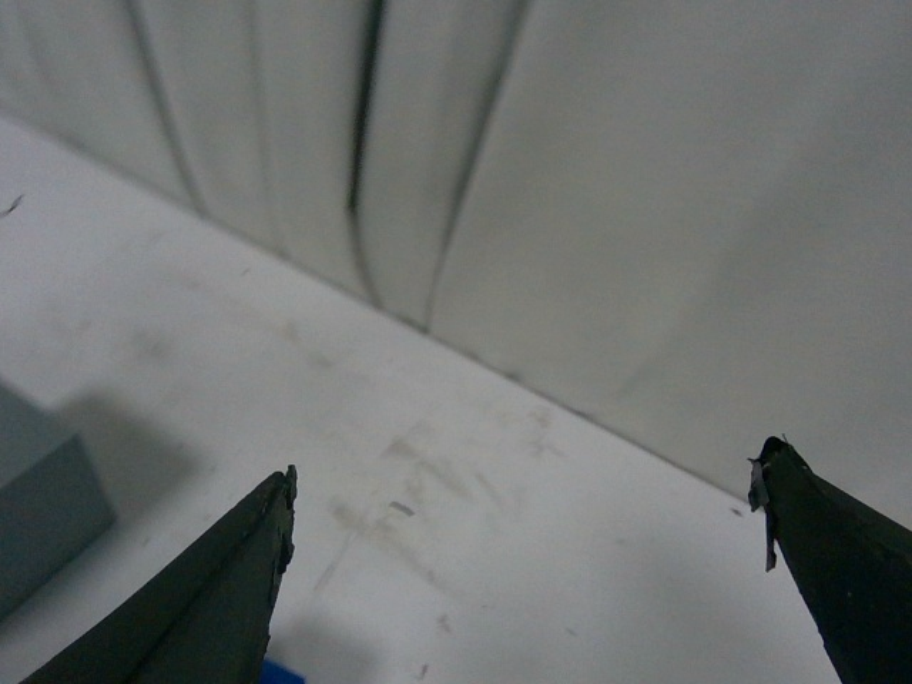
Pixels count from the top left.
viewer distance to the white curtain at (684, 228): 27.2 cm
